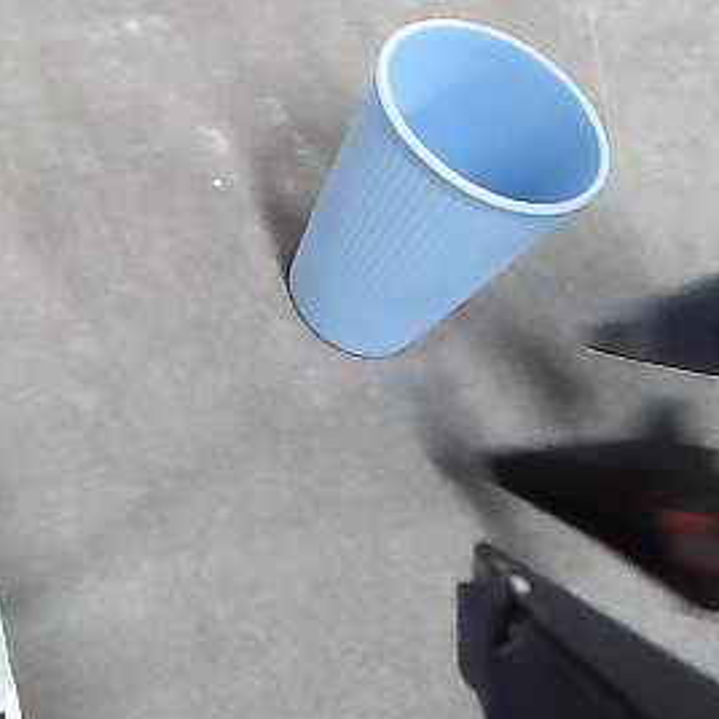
**Sorting detections by x ascending, would the cup come before or after an object sitting exactly at the image centre?**
After.

**Would turning the camera to the right make the cup drift toward the edge of the frame?**
No.

